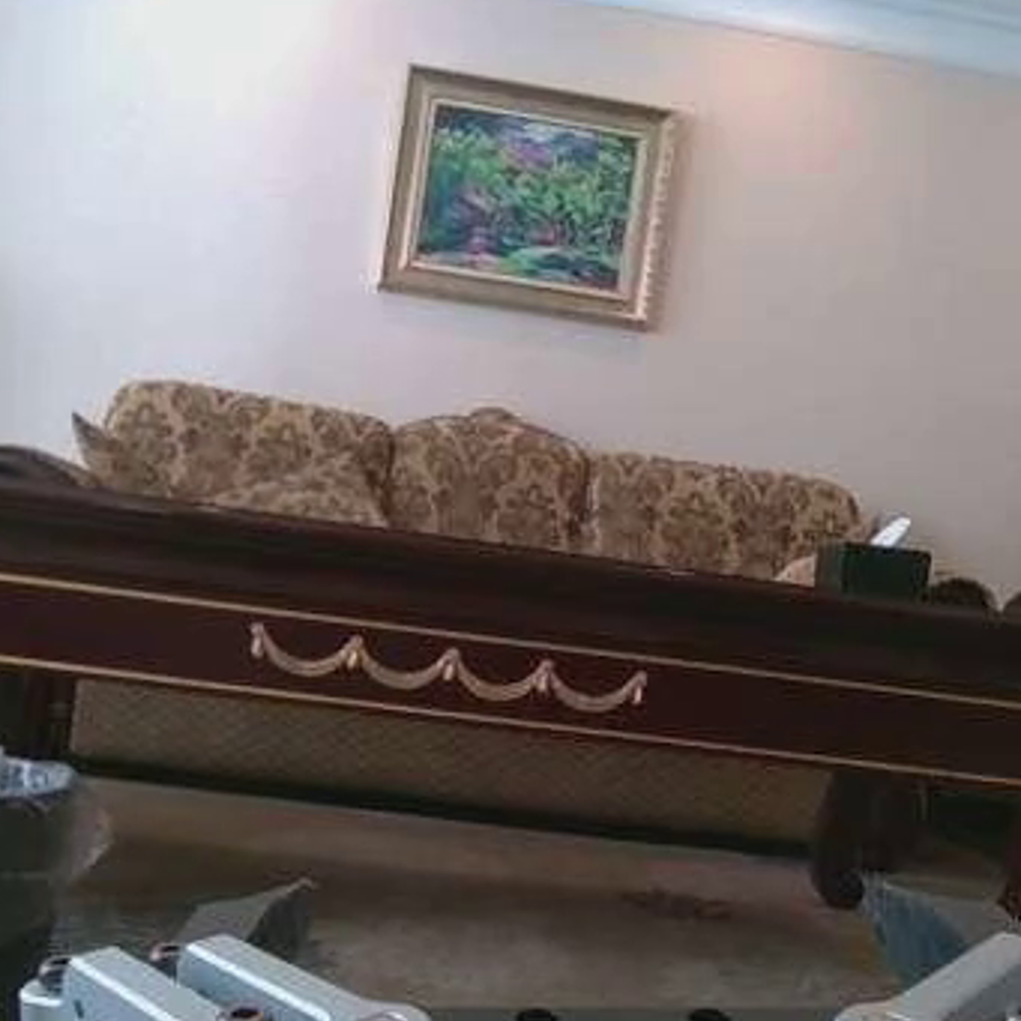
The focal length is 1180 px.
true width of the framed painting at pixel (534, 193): 0.79 m.
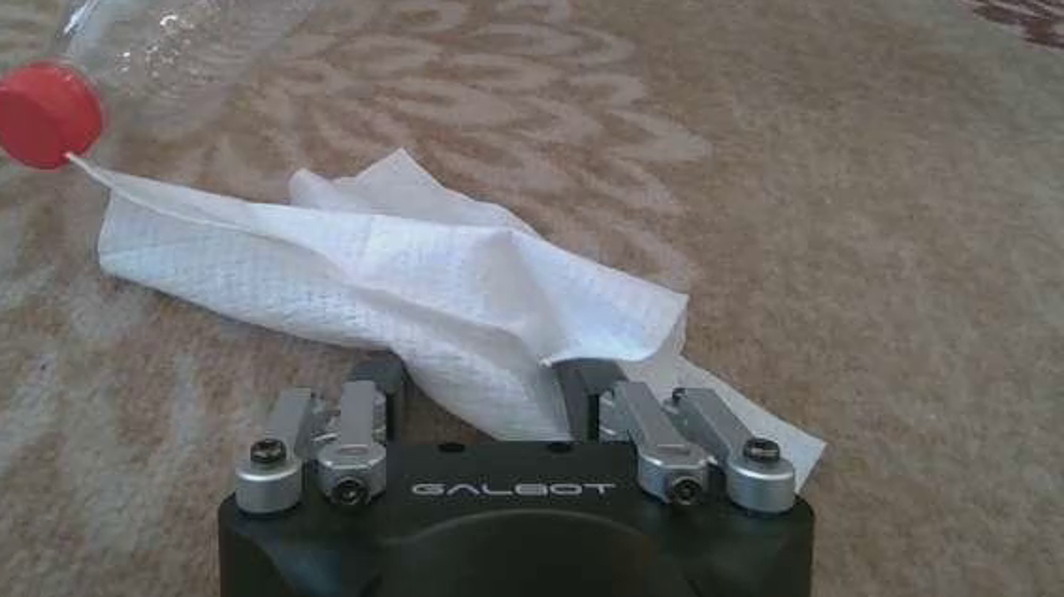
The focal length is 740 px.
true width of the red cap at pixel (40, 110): 0.03 m.
